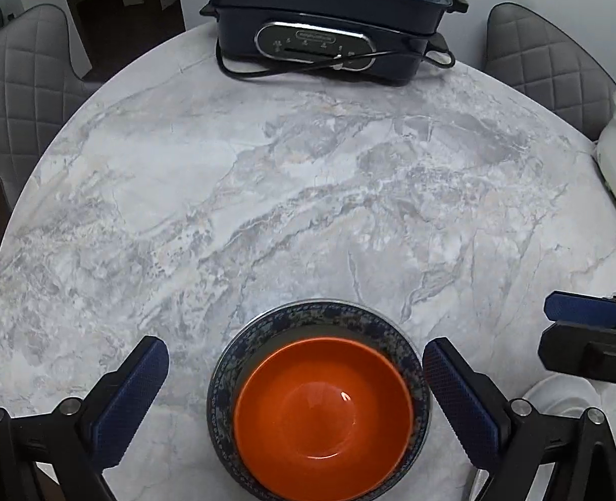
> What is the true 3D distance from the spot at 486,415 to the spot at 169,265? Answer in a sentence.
The straight-line distance between the spot at 486,415 and the spot at 169,265 is 27.0cm.
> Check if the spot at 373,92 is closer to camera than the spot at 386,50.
No
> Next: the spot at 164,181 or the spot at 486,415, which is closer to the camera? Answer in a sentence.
Out of the spot at 164,181 and the spot at 486,415, closest to the camera is the spot at 486,415.
